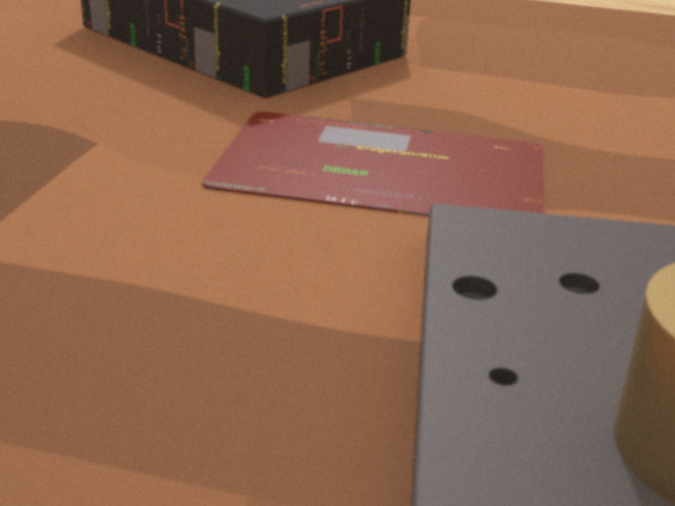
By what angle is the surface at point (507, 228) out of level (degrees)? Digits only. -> 0
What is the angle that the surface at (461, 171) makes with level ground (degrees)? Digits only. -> 0
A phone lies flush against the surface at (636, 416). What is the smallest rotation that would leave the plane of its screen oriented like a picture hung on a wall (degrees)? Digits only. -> 0
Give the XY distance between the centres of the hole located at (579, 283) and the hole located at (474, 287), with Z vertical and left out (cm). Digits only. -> 2
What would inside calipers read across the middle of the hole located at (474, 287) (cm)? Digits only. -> 1
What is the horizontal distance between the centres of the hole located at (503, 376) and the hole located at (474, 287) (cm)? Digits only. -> 3
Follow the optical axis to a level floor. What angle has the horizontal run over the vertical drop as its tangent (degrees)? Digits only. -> 60
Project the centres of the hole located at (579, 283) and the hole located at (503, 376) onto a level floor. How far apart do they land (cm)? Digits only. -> 4
